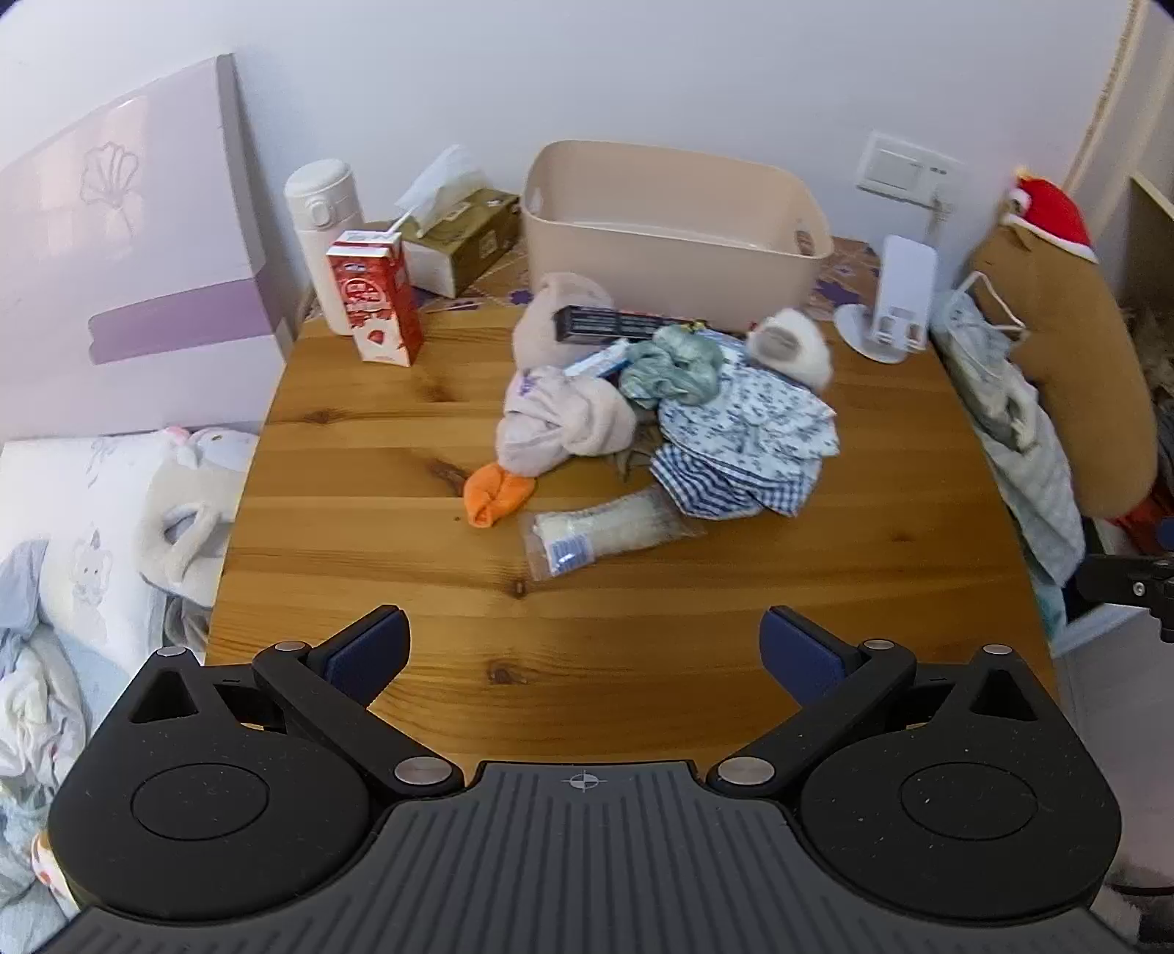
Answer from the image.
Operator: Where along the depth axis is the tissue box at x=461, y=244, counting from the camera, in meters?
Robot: about 0.508 meters
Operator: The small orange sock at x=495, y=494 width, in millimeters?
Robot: about 48 millimeters
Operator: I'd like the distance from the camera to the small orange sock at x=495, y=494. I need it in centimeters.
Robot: about 41.9 centimeters
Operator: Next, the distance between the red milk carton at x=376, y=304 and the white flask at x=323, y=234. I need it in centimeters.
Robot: about 8.2 centimeters
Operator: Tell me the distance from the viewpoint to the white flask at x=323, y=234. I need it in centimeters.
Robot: about 40.6 centimeters
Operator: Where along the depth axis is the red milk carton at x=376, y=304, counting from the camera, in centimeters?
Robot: about 44.0 centimeters
